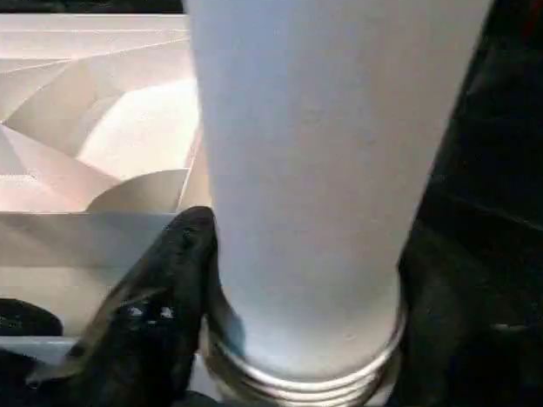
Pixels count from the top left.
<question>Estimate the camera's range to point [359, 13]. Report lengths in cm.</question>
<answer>About 3.8cm from the camera.</answer>
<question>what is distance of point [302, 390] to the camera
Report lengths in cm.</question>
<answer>It's 7.8cm away.</answer>
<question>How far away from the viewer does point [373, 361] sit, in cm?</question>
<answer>Its depth is about 7.8cm.</answer>
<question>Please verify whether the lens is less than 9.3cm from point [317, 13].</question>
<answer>Yep</answer>
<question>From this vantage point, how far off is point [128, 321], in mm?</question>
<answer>Maybe 63mm.</answer>
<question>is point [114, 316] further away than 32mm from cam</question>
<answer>Yep</answer>
